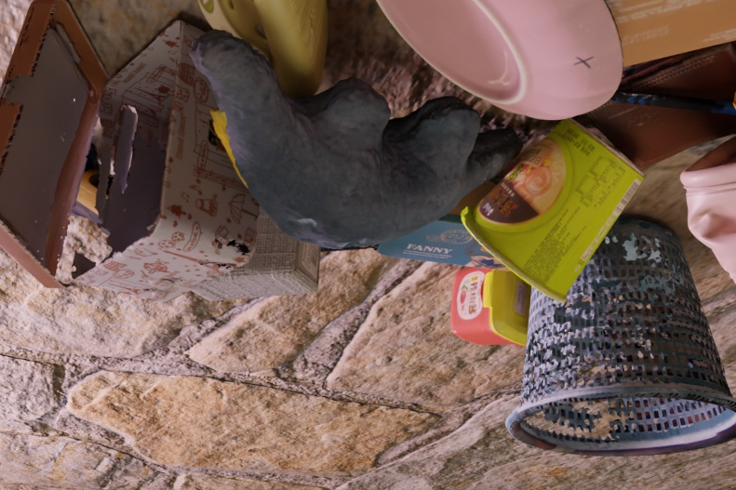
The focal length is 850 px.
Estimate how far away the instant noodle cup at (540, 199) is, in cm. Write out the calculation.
Edges: (601, 139), (508, 269)
Physical span ≈ 13.2 cm
Span in pixels = √((601 − 508)² + (269 − 139)²) = 160 px
Distance from the camera = focal length × physical span / span in pixels = 850 × 13.2 / 160 = 70.1 cm
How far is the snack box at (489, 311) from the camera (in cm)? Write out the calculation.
Edges: (450, 306), (529, 306)
Physical span ≈ 8.7 cm
Span in pixels = 529 − 450 = 79 px
Distance from the camera = focal length × physical span / span in pixels = 850 × 8.7 / 79 = 93.6 cm
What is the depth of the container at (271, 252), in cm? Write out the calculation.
Edges: (192, 290), (316, 289)
Physical span ≈ 11.9 cm
Span in pixels = √((316 − 192)² + (290 − 289)²) = 124 px
Distance from the camera = focal length × physical span / span in pixels = 850 × 11.9 / 124 = 81.6 cm
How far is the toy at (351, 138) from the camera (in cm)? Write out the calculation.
Edges: (189, 50), (522, 144)
Physical span ≈ 24.5 cm
Span in pixels = √((522 − 189)² + (144 − 50)²) = 346 px
Distance from the camera = focal length × physical span / span in pixels = 850 × 24.5 / 346 = 60.2 cm
